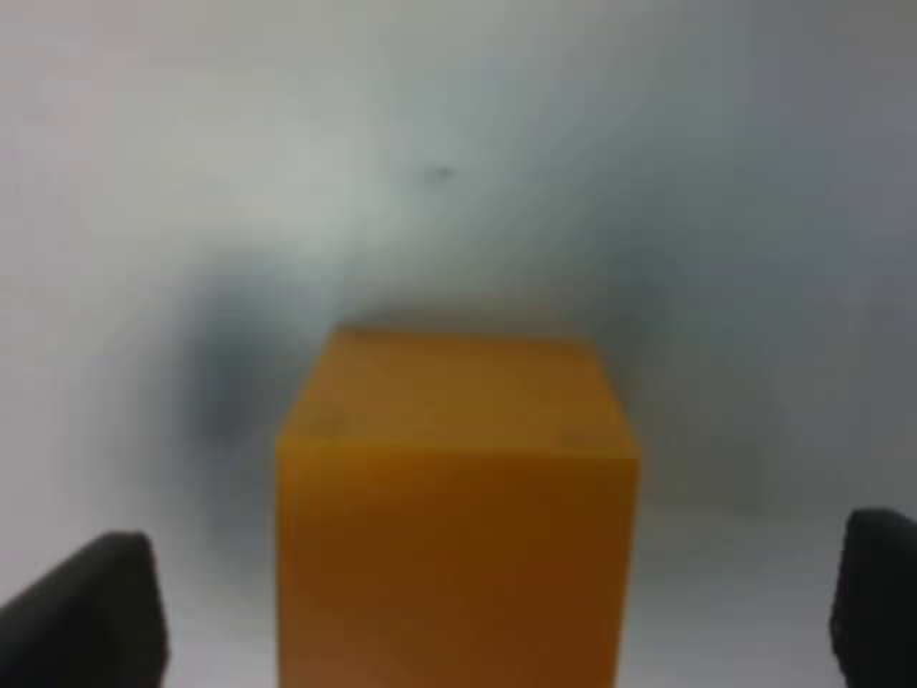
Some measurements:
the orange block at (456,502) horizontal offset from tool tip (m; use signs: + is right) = -0.005
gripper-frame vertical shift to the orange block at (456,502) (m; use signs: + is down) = -0.021
